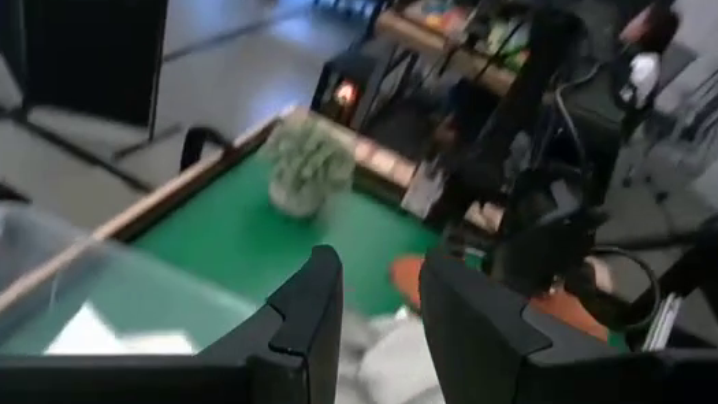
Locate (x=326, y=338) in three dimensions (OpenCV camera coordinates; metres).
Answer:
(-0.005, 0.022, 0.072)

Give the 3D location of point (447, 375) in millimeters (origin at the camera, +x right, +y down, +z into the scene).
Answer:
(17, 33, 86)

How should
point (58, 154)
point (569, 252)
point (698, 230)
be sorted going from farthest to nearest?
1. point (58, 154)
2. point (698, 230)
3. point (569, 252)

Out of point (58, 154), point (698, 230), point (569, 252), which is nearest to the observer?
point (569, 252)

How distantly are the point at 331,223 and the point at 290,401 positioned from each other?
67.7 cm

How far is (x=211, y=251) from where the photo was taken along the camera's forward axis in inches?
23.05

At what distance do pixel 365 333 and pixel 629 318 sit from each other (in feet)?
1.805

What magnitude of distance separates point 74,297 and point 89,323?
0.072 metres

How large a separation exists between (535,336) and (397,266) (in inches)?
25.49

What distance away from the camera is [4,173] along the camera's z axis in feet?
5.191

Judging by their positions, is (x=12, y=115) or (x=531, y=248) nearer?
(x=531, y=248)

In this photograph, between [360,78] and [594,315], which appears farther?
[360,78]

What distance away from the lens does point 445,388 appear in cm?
8.8

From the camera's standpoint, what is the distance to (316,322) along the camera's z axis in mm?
66

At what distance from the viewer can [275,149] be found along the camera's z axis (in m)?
0.646

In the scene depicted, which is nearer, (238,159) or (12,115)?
(238,159)

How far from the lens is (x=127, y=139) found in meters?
2.001

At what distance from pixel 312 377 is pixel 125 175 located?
2.016m

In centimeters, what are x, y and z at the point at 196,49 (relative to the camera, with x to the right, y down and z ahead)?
(-111.2, -103.6, 293.7)

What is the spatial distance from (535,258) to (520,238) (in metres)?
0.023

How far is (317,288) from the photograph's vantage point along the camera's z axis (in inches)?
3.12

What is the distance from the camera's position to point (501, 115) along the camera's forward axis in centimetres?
69.5

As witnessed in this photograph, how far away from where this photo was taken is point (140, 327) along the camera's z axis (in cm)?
37.1
